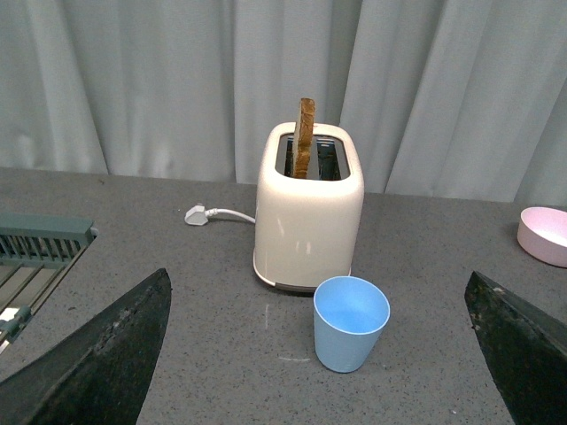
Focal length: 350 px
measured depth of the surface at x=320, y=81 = 62.0 cm
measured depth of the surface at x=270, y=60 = 60.6 cm
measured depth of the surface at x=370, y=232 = 61.4 cm
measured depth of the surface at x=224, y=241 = 57.1 cm
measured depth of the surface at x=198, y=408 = 34.8 cm
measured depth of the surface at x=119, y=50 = 61.9 cm
